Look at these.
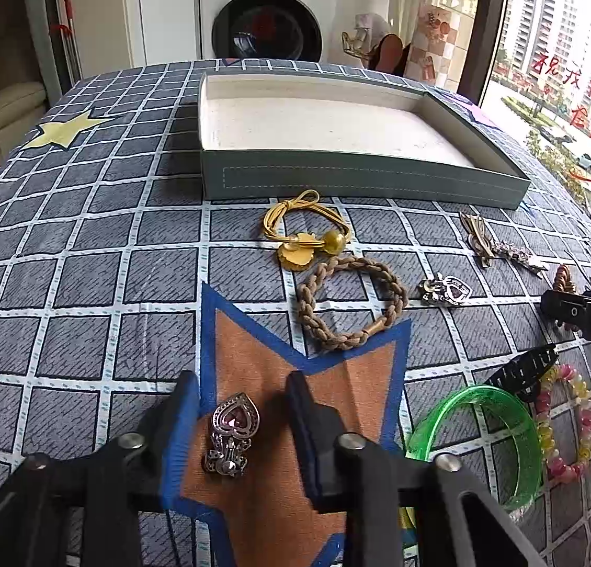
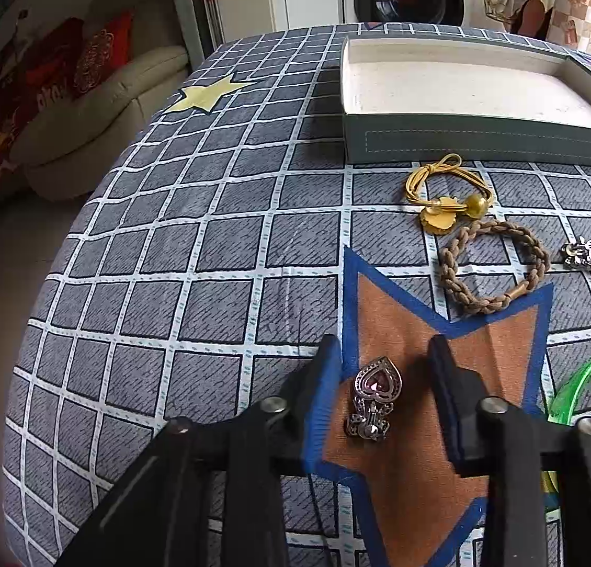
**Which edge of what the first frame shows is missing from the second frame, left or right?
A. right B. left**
A

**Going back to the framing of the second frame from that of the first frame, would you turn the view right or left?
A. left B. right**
A

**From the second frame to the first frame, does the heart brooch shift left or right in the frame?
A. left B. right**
A

